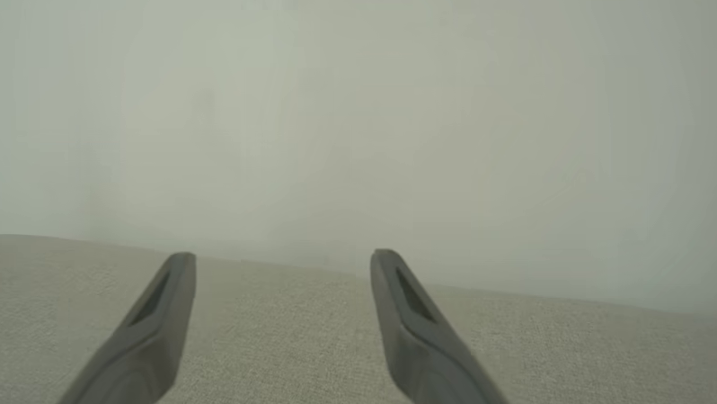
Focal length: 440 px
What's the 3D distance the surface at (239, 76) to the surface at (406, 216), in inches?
The distance is about 9.7 inches.
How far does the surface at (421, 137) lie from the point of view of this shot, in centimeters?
Close to 47.5 centimeters.
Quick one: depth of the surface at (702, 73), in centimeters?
Around 40.6 centimeters.
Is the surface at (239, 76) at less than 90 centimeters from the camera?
yes
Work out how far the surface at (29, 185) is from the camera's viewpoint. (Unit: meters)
0.632 meters, roughly.
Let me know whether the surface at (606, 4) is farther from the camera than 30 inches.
no
